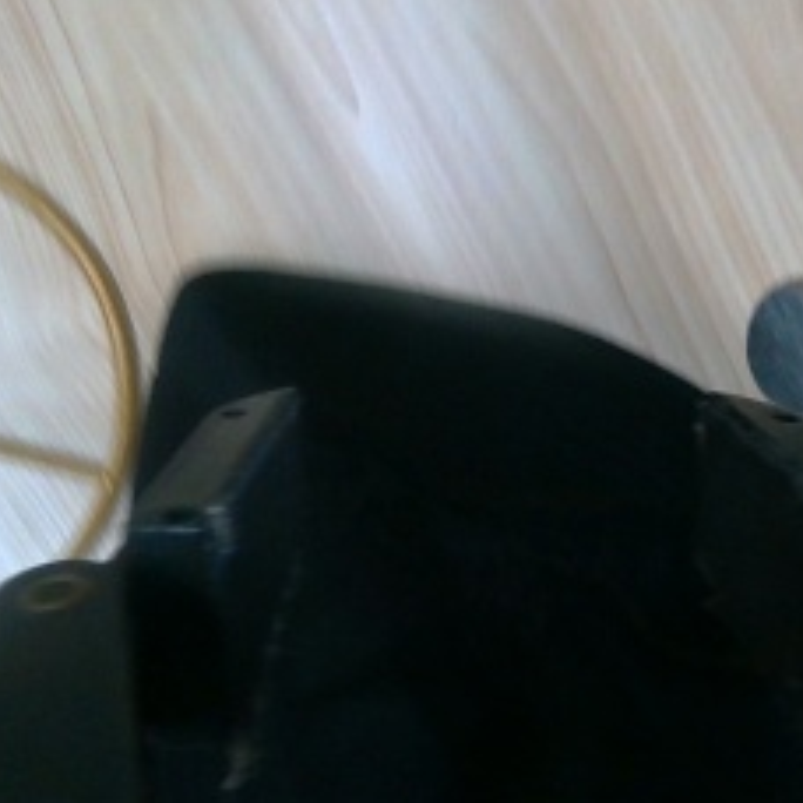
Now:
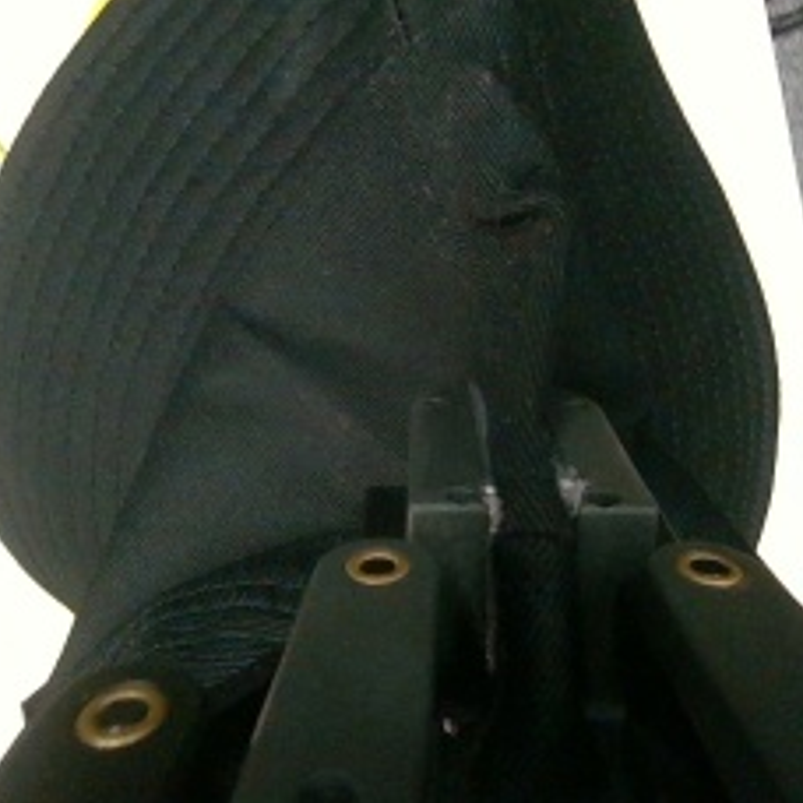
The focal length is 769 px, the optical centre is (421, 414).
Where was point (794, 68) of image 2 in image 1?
out of view
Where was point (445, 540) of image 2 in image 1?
moved
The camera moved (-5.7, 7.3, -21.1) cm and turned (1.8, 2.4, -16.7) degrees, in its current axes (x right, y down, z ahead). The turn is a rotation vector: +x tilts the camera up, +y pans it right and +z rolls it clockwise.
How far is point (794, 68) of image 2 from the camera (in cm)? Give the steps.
Same point in image 1: out of view, so can't triangulate
Depth by eye ~ 119.5 cm
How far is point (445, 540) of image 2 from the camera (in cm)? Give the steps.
Same point in image 1: it moved, so can't triangulate
Depth by eye ~ 8.0 cm
